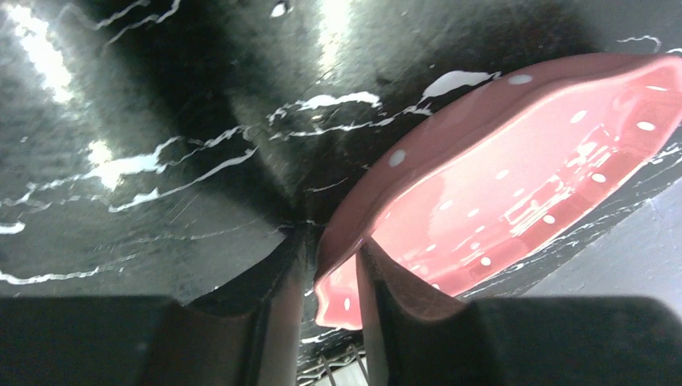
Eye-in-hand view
Q1. How far apart are the point at (306, 256) and the point at (404, 95) in real space, point to point in inches? A rough figure will do. Just the number.
A1. 3

Q2. How far apart are the point at (98, 303) and the point at (59, 81) in real space, point to point in inches? A rough figure will do. Just the number.
A2. 2

Q3. How far apart are the point at (194, 18) and the point at (605, 141) in real space, point to point in inches? A rough figure will do. Just the number.
A3. 8

Q4. What's the camera depth reading for the point at (30, 184) in inches? A rough figure will do. Just the number.
A4. 3

Q5. I need to know if the point at (194, 18) is closer than 4 in to the camera. Reply YES or NO.
A5. YES.

Q6. Could you estimate how far the point at (59, 81) is from the camera in inches? A rough figure will do. Just the number.
A6. 3

Q7. The point at (605, 141) — depth in inches? A rough figure will do. Just the number.
A7. 7

Q8. What is the depth value of the point at (306, 256) in inches? A rough figure will do. Just the number.
A8. 6

